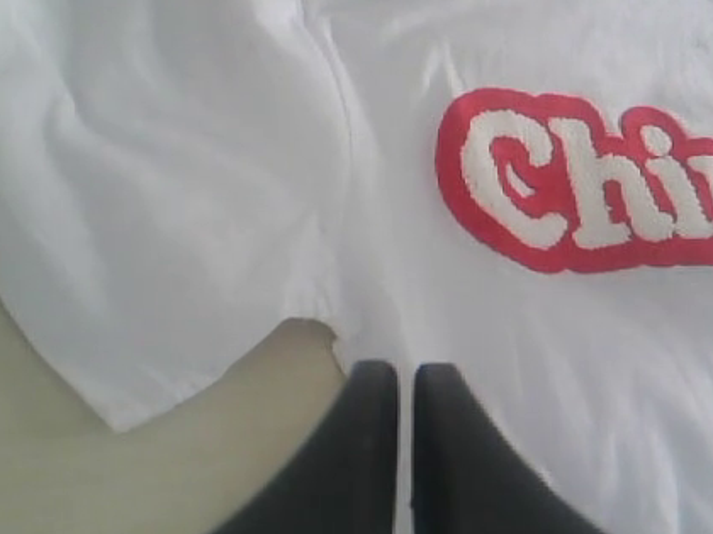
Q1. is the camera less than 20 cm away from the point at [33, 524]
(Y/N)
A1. N.

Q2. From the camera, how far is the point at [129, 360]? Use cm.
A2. 27.7 cm.

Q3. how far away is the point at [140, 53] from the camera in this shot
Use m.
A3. 0.316 m.

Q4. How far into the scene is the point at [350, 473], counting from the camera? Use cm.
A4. 8.3 cm.

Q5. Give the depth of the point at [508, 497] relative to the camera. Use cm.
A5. 7.7 cm.

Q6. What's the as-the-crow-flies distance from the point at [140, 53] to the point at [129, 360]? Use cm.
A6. 11.6 cm.

